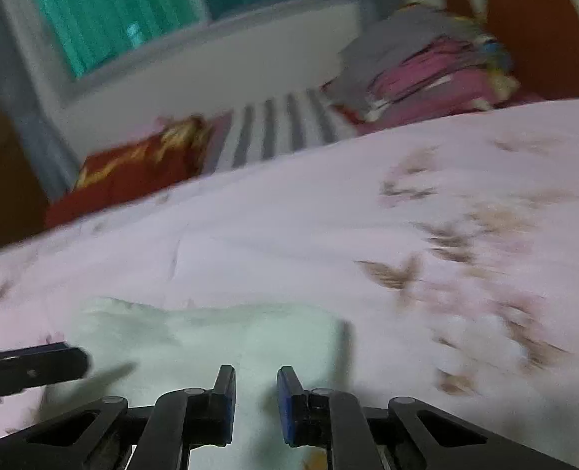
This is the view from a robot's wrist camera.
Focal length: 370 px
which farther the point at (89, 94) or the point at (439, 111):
the point at (89, 94)
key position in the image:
not in this picture
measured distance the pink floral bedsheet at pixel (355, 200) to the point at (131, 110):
174 centimetres
